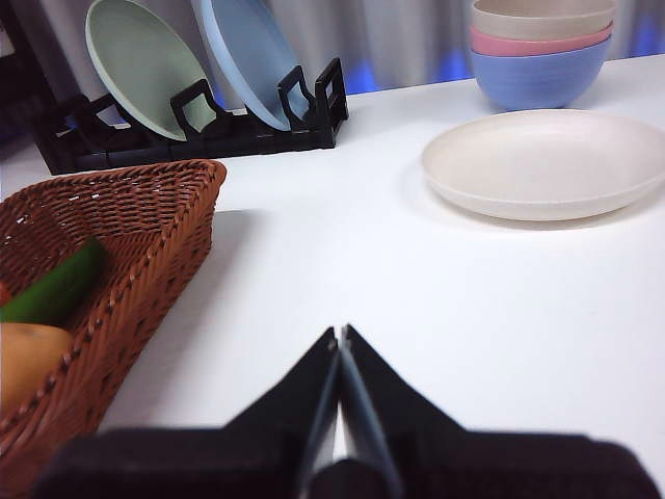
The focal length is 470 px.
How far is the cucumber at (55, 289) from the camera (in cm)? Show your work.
Real span ~ 2.9 cm
Edge pixels: (45, 275), (71, 310)
Span in pixels = sqrt((71 - 45)**2 + (310 - 275)**2) = 44 px
Depth = focal length * real span / span in pixels = 470 * 2.9 / 44 = 31.0 cm
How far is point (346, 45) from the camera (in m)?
0.734
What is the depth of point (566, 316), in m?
0.272
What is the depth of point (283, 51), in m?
0.640
